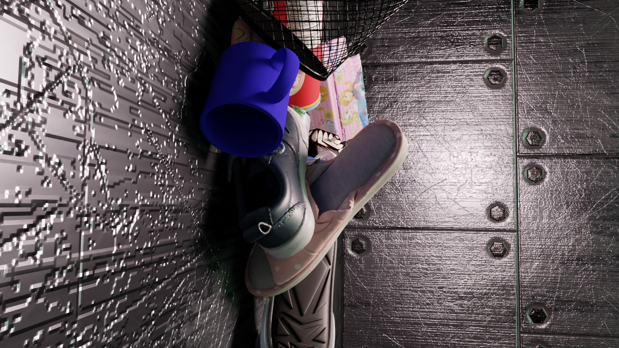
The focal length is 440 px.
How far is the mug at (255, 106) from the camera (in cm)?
43.3
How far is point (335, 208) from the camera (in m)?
0.51
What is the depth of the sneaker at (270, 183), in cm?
51.8
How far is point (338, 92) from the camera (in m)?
0.88
